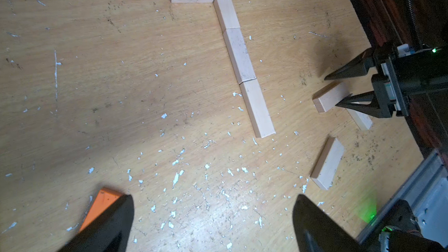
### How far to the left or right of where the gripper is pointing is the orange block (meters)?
Left: 0.113 m

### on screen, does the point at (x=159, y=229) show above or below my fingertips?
Below

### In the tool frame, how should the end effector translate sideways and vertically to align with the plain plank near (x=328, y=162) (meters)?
Right: 0.214 m, then down: 0.136 m

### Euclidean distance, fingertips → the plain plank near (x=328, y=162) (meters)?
0.305 m

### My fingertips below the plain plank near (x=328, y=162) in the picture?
Yes

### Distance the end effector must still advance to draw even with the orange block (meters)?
0.065 m

